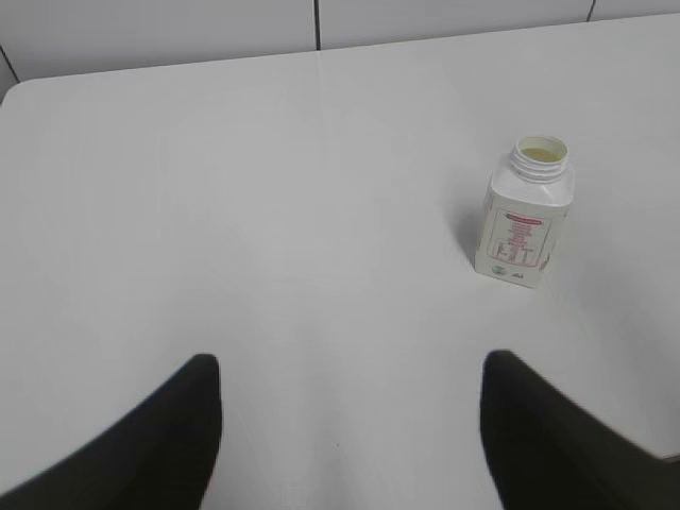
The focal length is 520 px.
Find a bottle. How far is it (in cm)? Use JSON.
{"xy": [529, 196], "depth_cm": 32.3}
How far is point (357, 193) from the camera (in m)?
0.448
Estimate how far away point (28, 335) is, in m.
0.358
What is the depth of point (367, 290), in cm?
37.7
